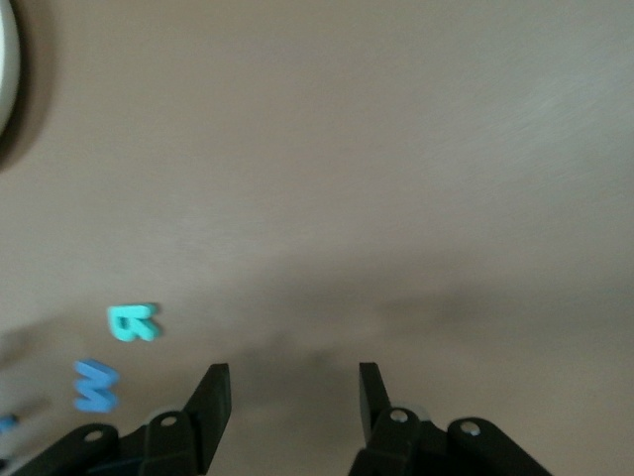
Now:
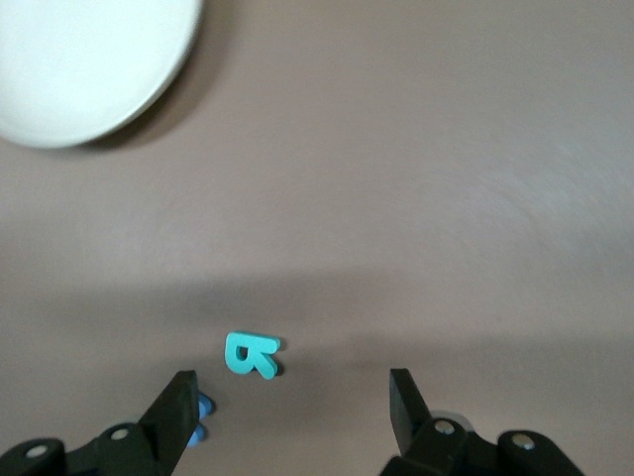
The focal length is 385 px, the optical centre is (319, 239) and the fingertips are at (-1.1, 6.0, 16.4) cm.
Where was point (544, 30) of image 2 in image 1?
out of view
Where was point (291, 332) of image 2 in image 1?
[164, 297]
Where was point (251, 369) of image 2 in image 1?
[134, 335]
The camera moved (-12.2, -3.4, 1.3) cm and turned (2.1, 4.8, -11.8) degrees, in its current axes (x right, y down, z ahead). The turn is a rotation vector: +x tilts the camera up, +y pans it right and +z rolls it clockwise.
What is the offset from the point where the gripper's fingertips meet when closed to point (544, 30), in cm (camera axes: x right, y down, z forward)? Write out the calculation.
In image 1: out of view, so can't triangulate
Estimated depth ~ 21.9 cm
Right of the camera ~ 13.0 cm
Down from the camera ~ -12.1 cm
Offset = (right, down, depth) - fingertips = (13.0, -12.1, 21.9) - (-1.1, 6.0, 16.4) = (14.1, -18.1, 5.5) cm
Is that point where the fingertips would close? no
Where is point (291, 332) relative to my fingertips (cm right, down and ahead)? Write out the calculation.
In image 1: (164, 297)
Lens distortion: small
Corrected for the turn = (164, 297) rotated by (-2.1, -4.8, 11.8) degrees = (114, 276)
Parallax in x = 114 - 291 = -177 px
Pixels from centre = 114 - 319 = -205 px
Depth = (focal length * move right - pixels from centre * move ahead) / parallax = (385 * (-12.2) - (-205) * 1.3) / (-177) = (-4697 - (-266.5)) / (-177) = -4430.5 / (-177) = 25.0 cm
Right of the camera = (x - centre x) * depth / focal length = (291 - 319) * 25.0 / 385 = -1.8 cm
Down from the camera = (y - centre y) * depth / focal length = (332 - 239) * 25.0 / 385 = 6.0 cm
Offset = (right, down, depth) - fingertips = (-1.8, 6.0, 25.0) - (-1.1, 6.0, 16.4) = (-0.7, 0.0, 8.6) cm
Is that point where the fingertips would close? no
